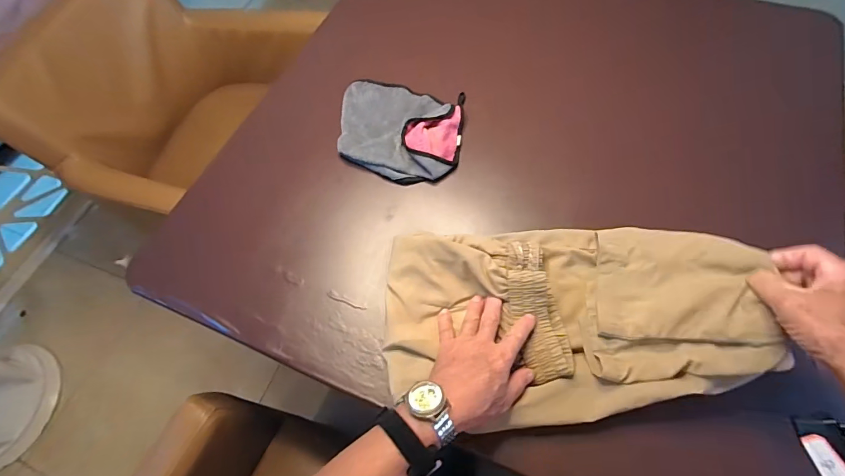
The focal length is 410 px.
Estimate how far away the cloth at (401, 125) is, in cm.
71.4
